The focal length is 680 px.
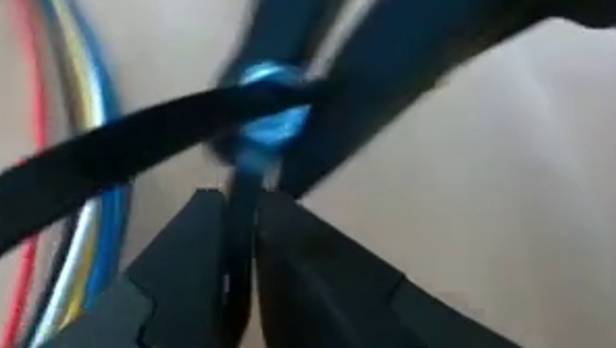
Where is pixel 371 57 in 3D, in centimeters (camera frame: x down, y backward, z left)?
(-1.4, -8.5, -0.7)

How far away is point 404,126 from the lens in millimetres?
203

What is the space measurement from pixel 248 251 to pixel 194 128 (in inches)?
1.27

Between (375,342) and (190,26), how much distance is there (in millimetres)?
163

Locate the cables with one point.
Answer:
[61, 80]

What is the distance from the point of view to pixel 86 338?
0.060 metres

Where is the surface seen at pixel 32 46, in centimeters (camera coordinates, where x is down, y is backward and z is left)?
(-3.5, -17.7, 7.7)

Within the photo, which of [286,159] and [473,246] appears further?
[473,246]

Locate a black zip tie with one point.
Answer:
(5, 215)

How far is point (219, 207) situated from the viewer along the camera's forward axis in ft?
0.324

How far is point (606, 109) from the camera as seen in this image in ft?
0.810

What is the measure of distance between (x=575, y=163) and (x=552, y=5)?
0.108 metres

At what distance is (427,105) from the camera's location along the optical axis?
0.216 metres

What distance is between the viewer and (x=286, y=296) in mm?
86

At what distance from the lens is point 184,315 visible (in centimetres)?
6.6

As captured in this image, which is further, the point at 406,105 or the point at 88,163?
the point at 406,105

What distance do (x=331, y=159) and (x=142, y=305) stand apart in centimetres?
3.1

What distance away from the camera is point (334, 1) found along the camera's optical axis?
0.087 meters
